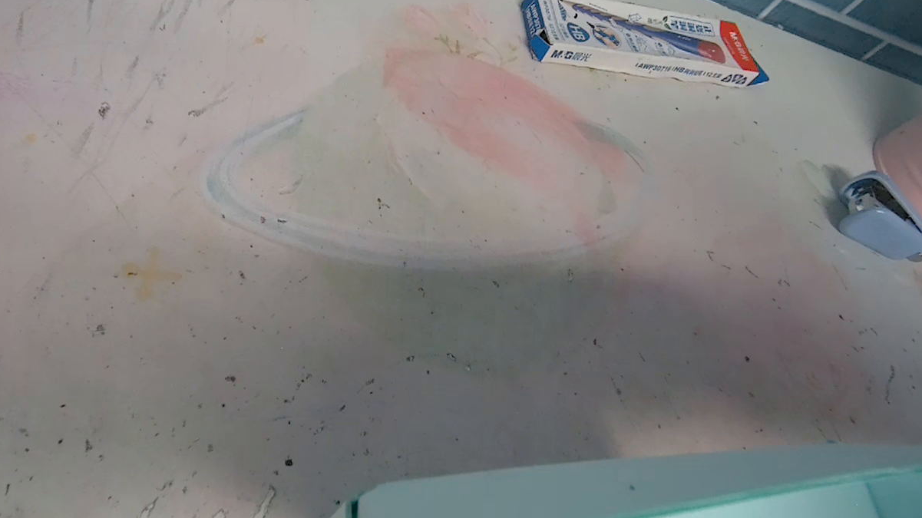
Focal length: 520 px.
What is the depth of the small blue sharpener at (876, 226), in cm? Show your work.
Actual size ≈ 4.5 cm
Opposite edges: (859, 242), (906, 200)
Apparent size = √((906 - 859)² + (242 - 200)²) = 63 px
Distance = focal length × actual size / apparent size = 520 × 4.5 / 63 = 37.1 cm
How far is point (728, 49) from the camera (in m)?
0.392
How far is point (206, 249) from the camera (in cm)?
24.0
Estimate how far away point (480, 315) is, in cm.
26.7
